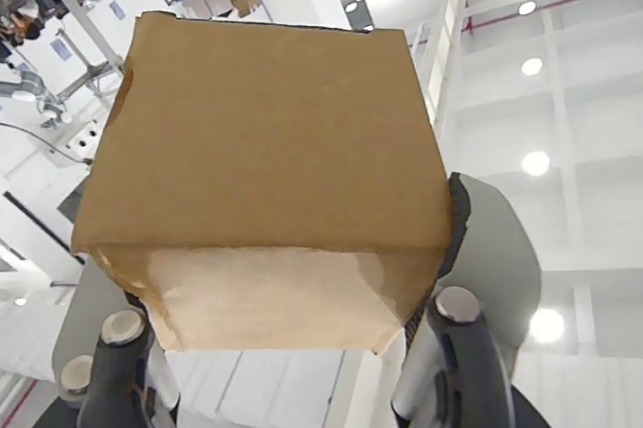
1. Test: the carton width greater than 10 centimetres?
No.
